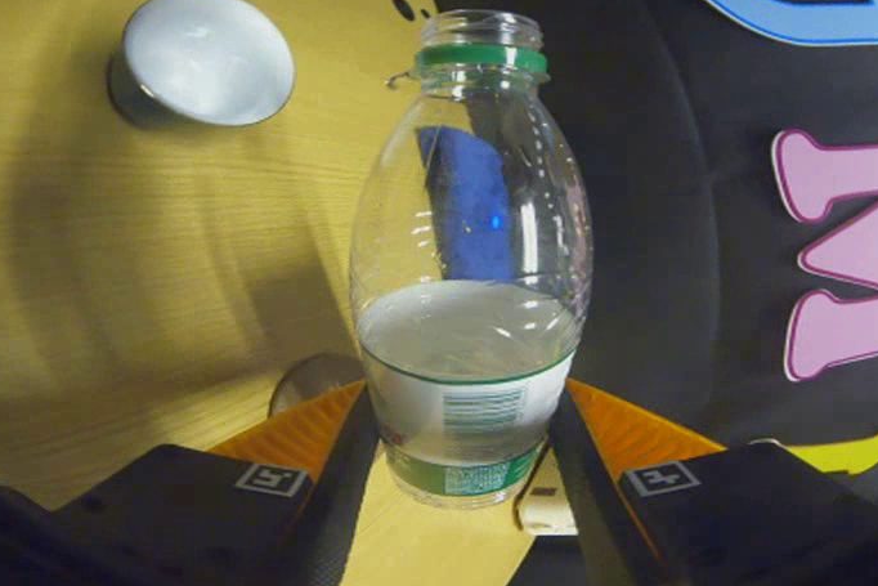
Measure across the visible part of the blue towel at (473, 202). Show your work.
Physical size ≈ 1.6 cm
Edge pixels: (433, 210), (507, 196)
Size in the image = √((507 - 433)² + (210 - 196)²) = 75 px
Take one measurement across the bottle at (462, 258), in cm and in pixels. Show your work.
Physical size ≈ 5.9 cm
Edge pixels: (352, 255), (590, 262)
Size in the image = √((590 - 352)² + (262 - 255)²) = 238 px
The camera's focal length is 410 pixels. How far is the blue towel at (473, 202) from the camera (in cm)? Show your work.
Depth = focal length · physical size / size in the image = 410 · 1.6 / 75 = 8.7 cm
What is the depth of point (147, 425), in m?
0.087
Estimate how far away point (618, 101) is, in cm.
42.2
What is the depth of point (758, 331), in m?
0.406
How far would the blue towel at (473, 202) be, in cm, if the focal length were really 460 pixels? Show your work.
Depth = focal length · physical size / size in the image = 460 · 1.6 / 75 = 9.8 cm
